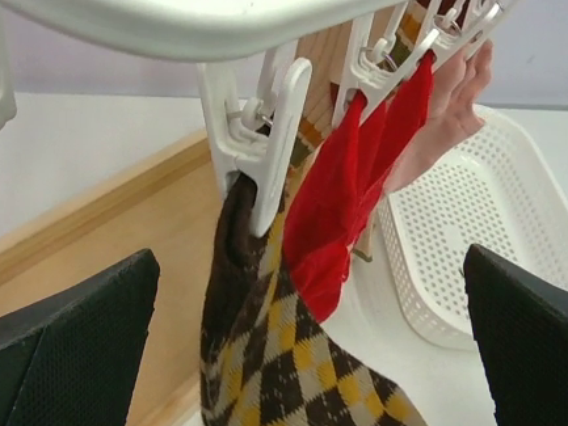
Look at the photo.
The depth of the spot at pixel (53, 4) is 7 cm.
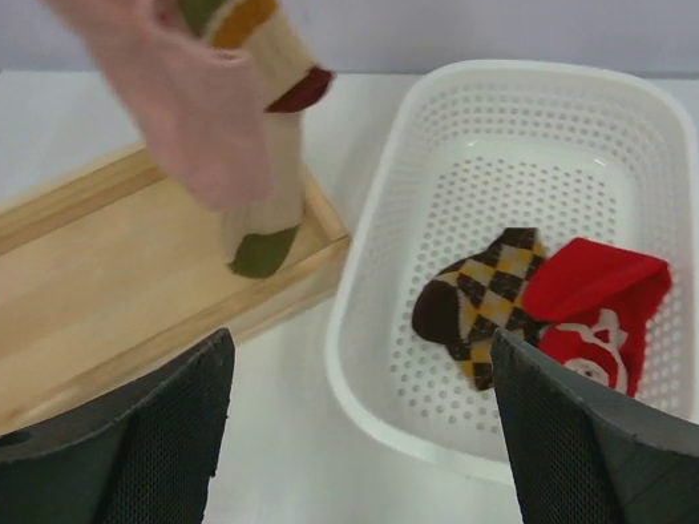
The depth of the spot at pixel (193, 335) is 41 cm.
